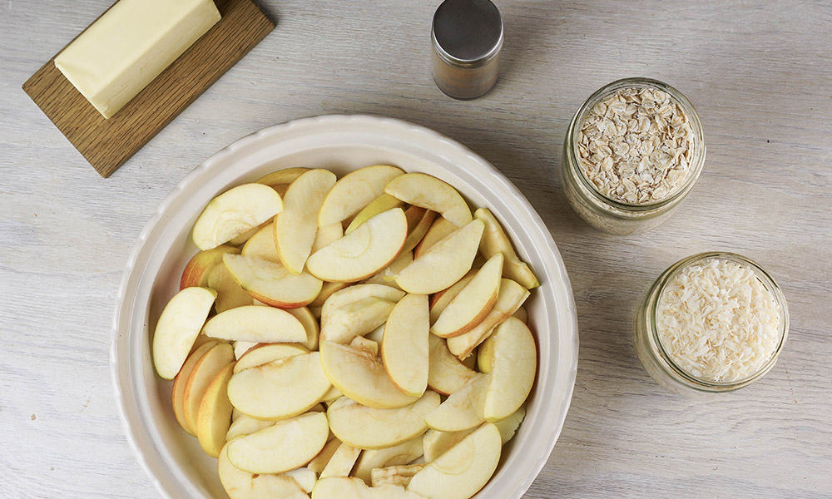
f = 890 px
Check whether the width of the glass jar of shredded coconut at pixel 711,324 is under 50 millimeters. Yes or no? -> No
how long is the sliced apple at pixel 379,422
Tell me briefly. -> Probably 68 millimeters.
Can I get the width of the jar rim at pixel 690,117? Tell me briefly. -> Probably around 85 millimeters.
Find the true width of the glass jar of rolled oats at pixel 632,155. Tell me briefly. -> Just about 96 millimeters.
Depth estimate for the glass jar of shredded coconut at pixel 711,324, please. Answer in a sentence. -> Its depth is about 532 millimeters.
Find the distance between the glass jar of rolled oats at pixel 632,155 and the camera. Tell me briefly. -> Depth: 534 millimeters.
